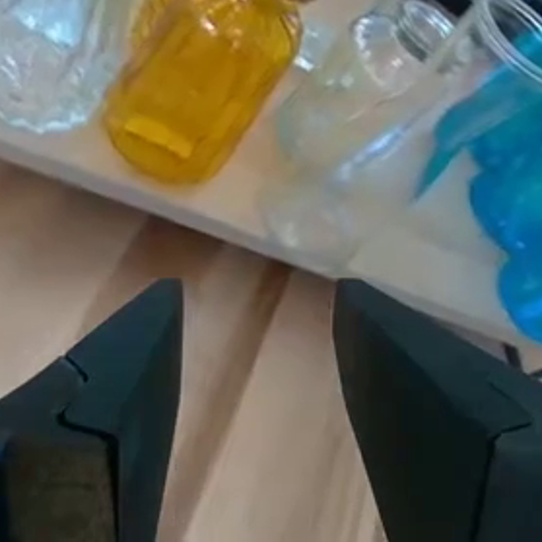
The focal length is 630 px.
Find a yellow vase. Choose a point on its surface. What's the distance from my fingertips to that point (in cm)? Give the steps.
Where the fingertips would meet: pixel (268, 307), depth ≈ 11.0 cm
Yellow vase: pixel (199, 76), depth ≈ 26.3 cm
Forward = object depth − fingertip depth = 26.3 − 11.0 = 15.3 cm
Right of the fingertips ≈ -1.5 cm
Down from the fingertips ≈ -6.9 cm
Total distance = √(forward² + right² + down²) = √(15.3² + (-1.5)² + (-6.9)²) = 16.9 cm
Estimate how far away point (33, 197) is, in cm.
31.7
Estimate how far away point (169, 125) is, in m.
0.285
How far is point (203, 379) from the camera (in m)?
0.305
